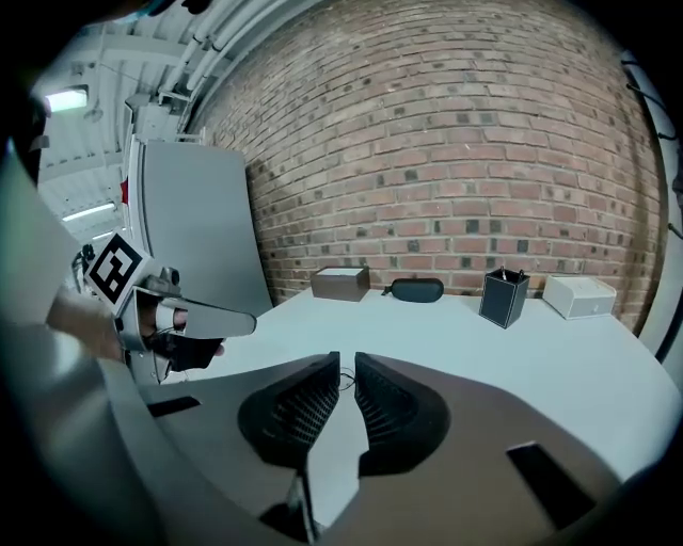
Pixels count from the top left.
**Question:** Which one is closer to the lens, the point at x=440, y=215 or the point at x=358, y=255, in this image? Use a full sentence.
**Answer:** From the camera's viewpoint, the closer of the point at x=440, y=215 and the point at x=358, y=255 is the point at x=440, y=215.

**Question:** What's the range from the camera to the point at x=323, y=408? Tell me briefly.
**Answer:** The scene depth at the point at x=323, y=408 is 3.2 in.

**Question:** Between the point at x=440, y=215 and the point at x=314, y=233, what's the distance? Use a full sentence.
**Answer:** Taking depth into account, the point at x=440, y=215 and the point at x=314, y=233 are 19.6 in apart.

**Question:** Is the gap between the camera and the point at x=237, y=189 smaller than 10 in? Answer yes or no.
**Answer:** No.

**Question:** The point at x=315, y=150 nearer to the lens than the point at x=369, y=342? Answer yes or no.
**Answer:** No.

**Question:** Would you say the point at x=314, y=233 sits under 12 in away from the camera? Answer yes or no.
**Answer:** No.

**Question:** What's the 3D distance the point at x=237, y=189 to the point at x=369, y=342? Use a full sentence.
**Answer:** The point at x=369, y=342 lies at a distance from the point at x=237, y=189 of about 34.6 in.

